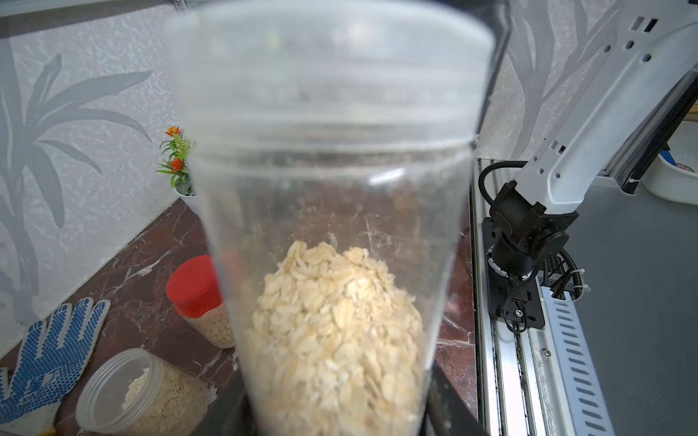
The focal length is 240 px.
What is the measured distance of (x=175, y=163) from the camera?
44.2cm

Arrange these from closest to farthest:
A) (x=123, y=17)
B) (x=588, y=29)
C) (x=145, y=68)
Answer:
(x=588, y=29), (x=123, y=17), (x=145, y=68)

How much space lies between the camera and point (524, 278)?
15.56 inches

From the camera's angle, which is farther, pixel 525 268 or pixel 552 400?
pixel 525 268

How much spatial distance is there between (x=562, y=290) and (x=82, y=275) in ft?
2.939

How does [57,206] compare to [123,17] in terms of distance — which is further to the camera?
[123,17]

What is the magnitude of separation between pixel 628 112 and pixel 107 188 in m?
0.828

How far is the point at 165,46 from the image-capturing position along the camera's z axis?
23.22 inches

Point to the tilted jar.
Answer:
(332, 226)

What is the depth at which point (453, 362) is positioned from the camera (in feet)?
1.110

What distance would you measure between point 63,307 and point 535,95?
1001 mm

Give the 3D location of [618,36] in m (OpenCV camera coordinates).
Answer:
(0.237, -0.148, 0.214)

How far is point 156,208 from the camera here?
24.32 inches

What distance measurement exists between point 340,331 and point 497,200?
373mm

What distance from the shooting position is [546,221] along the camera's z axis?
306mm

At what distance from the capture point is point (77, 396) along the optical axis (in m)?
0.346

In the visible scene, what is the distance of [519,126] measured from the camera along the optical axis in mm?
577

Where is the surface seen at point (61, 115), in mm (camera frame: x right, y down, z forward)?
(-520, -172, 444)
